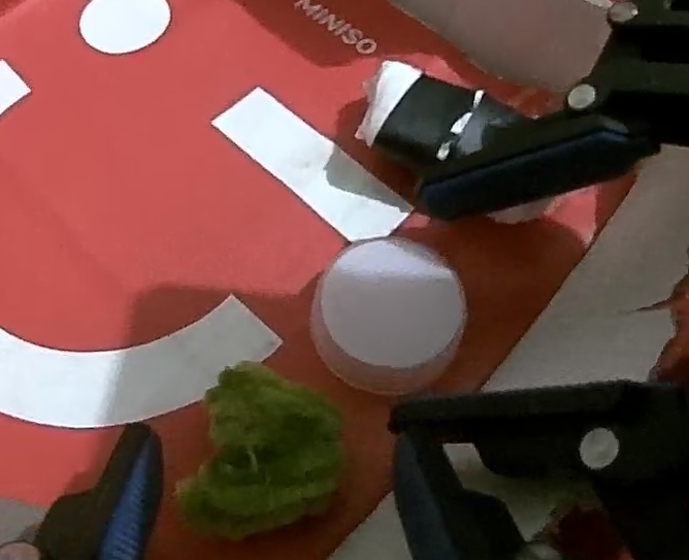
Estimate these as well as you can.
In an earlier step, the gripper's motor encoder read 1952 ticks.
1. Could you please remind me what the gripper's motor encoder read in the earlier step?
The gripper's motor encoder read 1952 ticks.
2. Is the distance from the camera to the point at [421, 407] smaller than the distance from the camera to the spot located at [29, 223]? Return JSON.
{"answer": true}
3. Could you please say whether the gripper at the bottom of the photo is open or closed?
It is open.
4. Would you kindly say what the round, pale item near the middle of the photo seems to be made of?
It seems to be made of translucent plastic.
5. Tell me how far into the scene the round white lidded container located at [391, 314] sits, measured from the camera. (in centimeters) Return JSON.
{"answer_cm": 15}
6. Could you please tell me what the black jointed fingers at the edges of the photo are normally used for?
Gripping and picking up objects.
